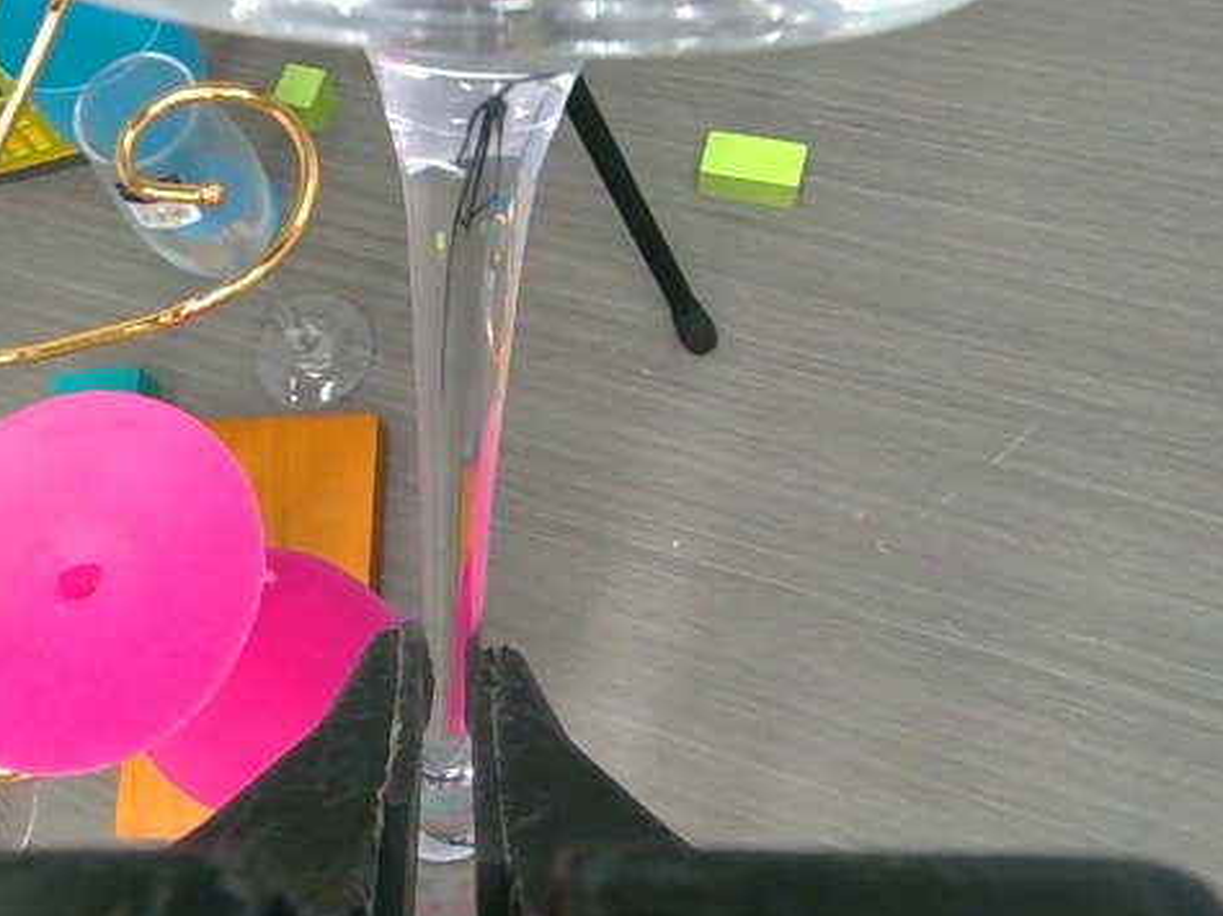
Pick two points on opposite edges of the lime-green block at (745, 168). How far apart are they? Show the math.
Real size ≈ 5.1 cm
Edge pixels: (700, 162), (802, 177)
Apparent size = √((802 - 700)² + (177 - 162)²) = 103 px
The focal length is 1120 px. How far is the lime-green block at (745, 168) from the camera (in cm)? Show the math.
Distance from the camera = focal length × real size / apparent size = 1120 × 5.1 / 103 = 55.5 cm
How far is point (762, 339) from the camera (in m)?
0.564
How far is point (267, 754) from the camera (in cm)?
28.7
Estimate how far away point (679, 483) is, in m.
0.552
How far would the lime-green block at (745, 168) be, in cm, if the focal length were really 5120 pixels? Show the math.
Distance from the camera = focal length × real size / apparent size = 5120 × 5.1 / 103 = 253.5 cm
